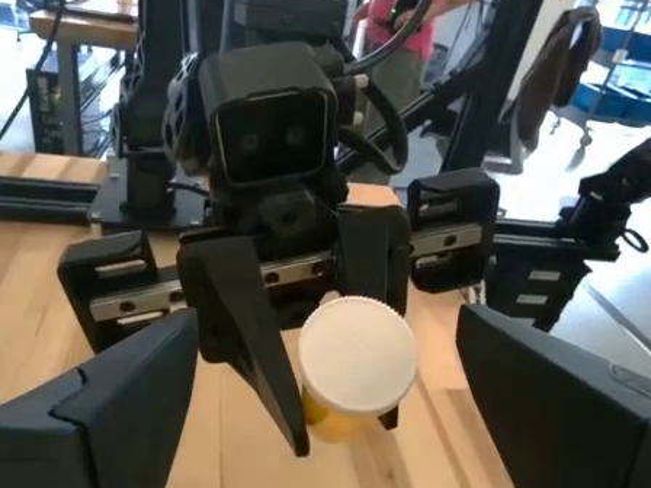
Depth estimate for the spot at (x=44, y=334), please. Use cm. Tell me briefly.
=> Relative to the camera, the spot at (x=44, y=334) sits at a depth of 37.1 cm.
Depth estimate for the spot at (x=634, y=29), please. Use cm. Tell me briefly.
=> Relative to the camera, the spot at (x=634, y=29) sits at a depth of 360.2 cm.
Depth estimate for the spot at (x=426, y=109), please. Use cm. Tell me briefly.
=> Relative to the camera, the spot at (x=426, y=109) sits at a depth of 51.9 cm.
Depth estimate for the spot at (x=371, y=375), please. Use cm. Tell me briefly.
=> Relative to the camera, the spot at (x=371, y=375) sits at a depth of 10.3 cm.
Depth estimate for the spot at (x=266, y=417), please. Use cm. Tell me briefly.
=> Relative to the camera, the spot at (x=266, y=417) sits at a depth of 35.2 cm.
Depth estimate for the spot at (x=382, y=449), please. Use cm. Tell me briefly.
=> Relative to the camera, the spot at (x=382, y=449) sits at a depth of 35.2 cm.
